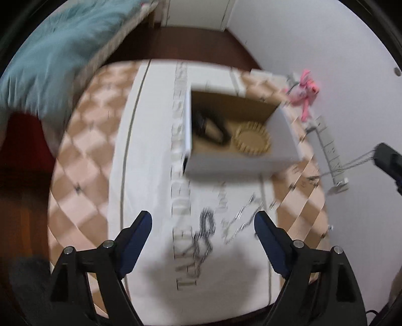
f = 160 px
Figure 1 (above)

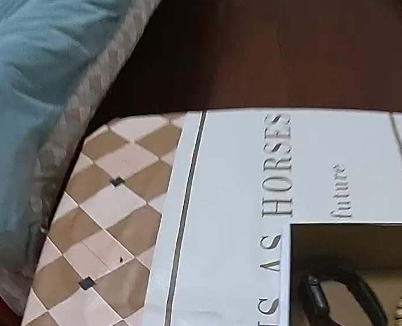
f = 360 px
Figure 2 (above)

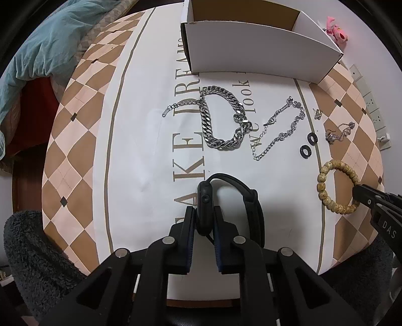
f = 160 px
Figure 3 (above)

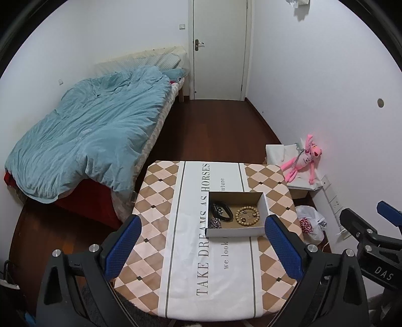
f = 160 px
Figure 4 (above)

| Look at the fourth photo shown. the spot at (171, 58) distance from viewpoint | 174.8cm. |
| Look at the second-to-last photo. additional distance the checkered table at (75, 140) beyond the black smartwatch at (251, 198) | 2.7cm. |
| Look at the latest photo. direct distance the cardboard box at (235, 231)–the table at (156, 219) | 24.6cm. |
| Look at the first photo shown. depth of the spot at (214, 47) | 127.0cm. |
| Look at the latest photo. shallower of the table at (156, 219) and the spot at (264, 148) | The table at (156, 219). |
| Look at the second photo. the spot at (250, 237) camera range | 30.6cm. |
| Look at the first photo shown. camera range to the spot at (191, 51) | 114.9cm. |
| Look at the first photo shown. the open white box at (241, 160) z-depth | 19.1cm. |
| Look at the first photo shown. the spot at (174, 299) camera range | 16.0cm. |
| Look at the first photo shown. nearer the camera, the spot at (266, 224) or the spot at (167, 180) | The spot at (266, 224). |
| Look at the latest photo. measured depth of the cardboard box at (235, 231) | 38.4cm. |
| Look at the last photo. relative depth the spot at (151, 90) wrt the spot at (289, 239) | 96.7cm. |
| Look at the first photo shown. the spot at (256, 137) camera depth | 28.8cm. |
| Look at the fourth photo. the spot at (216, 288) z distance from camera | 31.3cm. |
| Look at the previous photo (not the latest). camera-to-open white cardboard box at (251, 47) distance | 11.1cm. |
